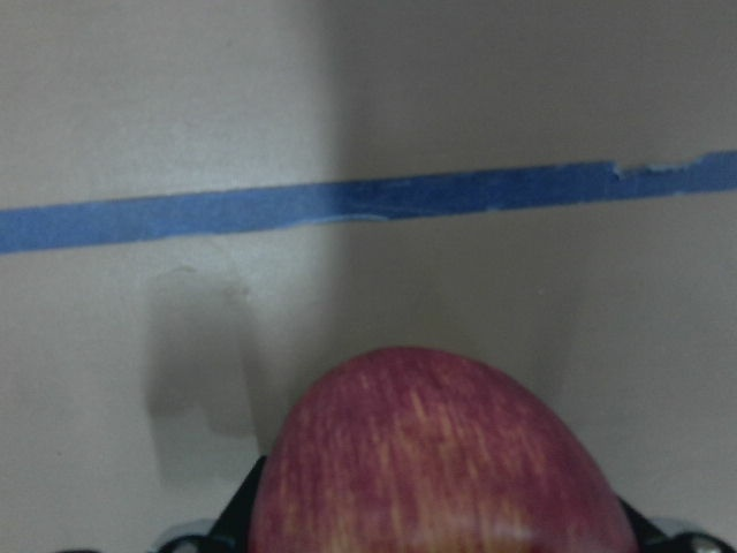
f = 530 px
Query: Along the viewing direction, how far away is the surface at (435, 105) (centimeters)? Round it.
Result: 12cm, roughly.
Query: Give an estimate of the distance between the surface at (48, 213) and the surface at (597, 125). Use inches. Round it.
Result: Best guess: 5in.
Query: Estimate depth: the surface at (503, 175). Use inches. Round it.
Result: 5in, roughly.
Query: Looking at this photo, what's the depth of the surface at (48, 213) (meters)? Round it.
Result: That's 0.12m.
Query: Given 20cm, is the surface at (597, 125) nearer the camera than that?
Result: Yes
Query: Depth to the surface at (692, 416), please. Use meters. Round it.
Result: Maybe 0.16m.
